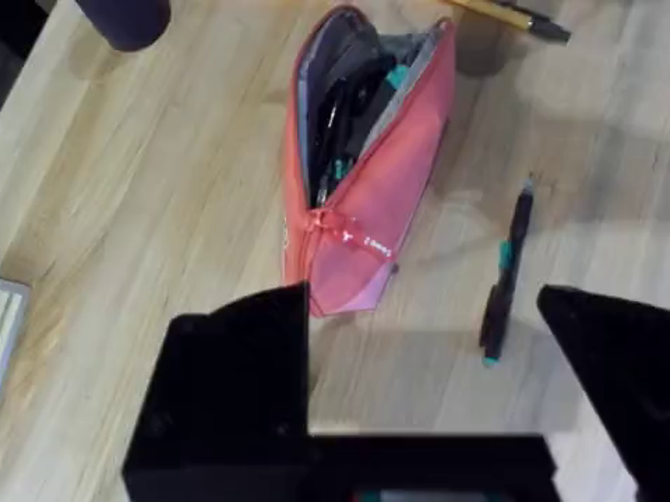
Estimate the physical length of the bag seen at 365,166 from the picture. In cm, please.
about 22.1cm
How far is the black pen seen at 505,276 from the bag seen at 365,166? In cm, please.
about 13.8cm
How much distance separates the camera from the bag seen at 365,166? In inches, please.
about 13.5in
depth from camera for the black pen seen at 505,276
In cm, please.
about 37.9cm
